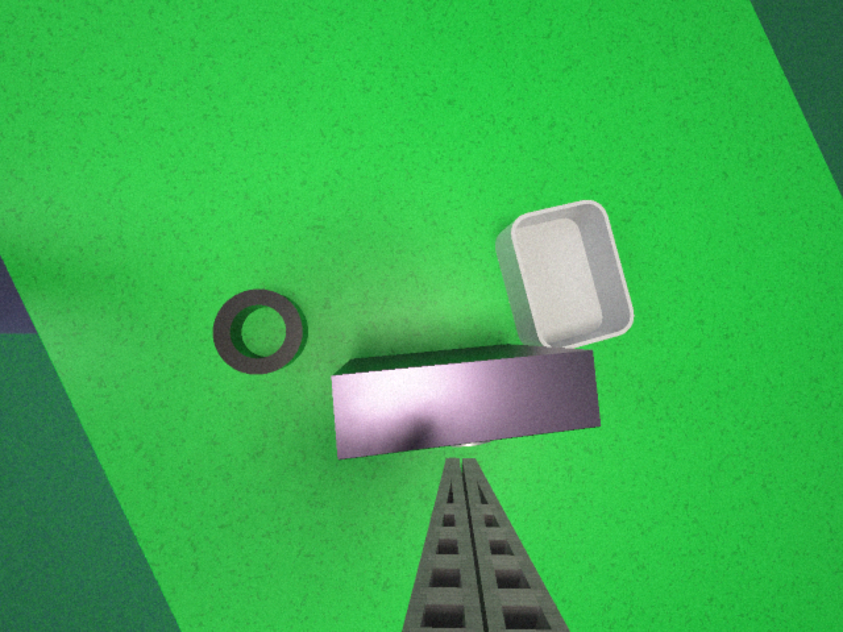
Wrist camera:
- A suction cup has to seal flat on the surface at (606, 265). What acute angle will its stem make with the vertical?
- about 90 degrees
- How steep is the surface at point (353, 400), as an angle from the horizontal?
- about 0 degrees
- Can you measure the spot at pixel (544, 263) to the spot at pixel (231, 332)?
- about 21.0 cm
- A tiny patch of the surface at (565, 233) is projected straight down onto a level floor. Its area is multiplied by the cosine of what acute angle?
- about 0 degrees
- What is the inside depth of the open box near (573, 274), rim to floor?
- about 2.9 cm
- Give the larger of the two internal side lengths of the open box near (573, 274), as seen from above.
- about 8.4 cm
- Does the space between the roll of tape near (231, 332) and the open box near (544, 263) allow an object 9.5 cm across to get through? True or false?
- true
